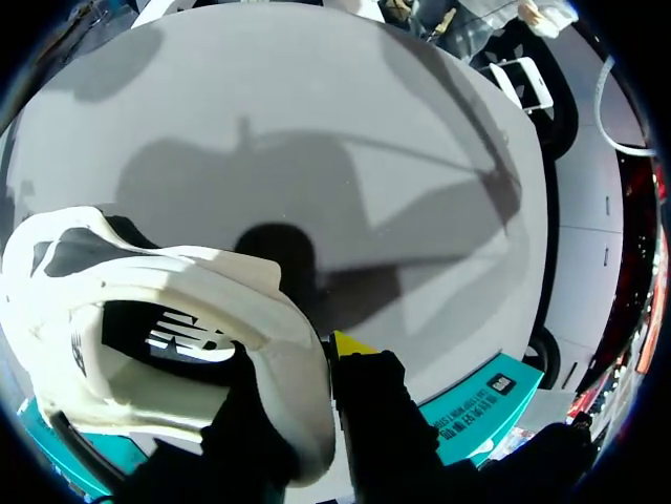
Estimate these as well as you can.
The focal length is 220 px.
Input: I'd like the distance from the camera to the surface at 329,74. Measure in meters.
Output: 0.19
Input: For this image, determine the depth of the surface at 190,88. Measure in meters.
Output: 0.15
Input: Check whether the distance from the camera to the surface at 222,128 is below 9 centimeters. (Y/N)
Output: N
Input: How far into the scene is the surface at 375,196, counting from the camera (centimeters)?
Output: 22
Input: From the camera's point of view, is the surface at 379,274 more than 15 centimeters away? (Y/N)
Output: Y
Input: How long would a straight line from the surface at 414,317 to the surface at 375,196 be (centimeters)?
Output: 15
